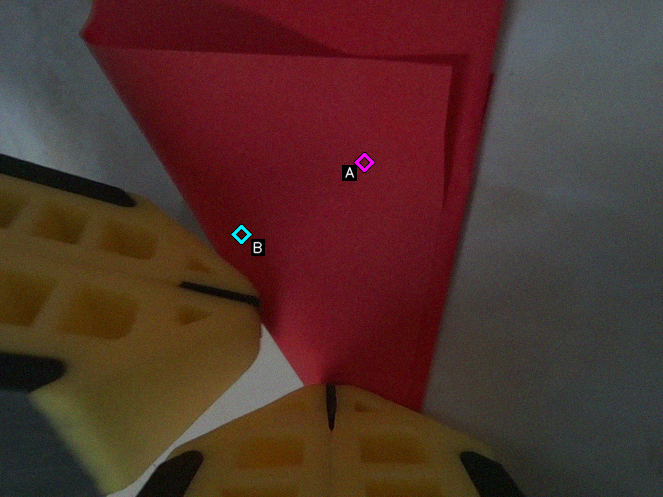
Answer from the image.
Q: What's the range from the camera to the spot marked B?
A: 9.4cm.
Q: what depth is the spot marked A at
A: 7.0cm.
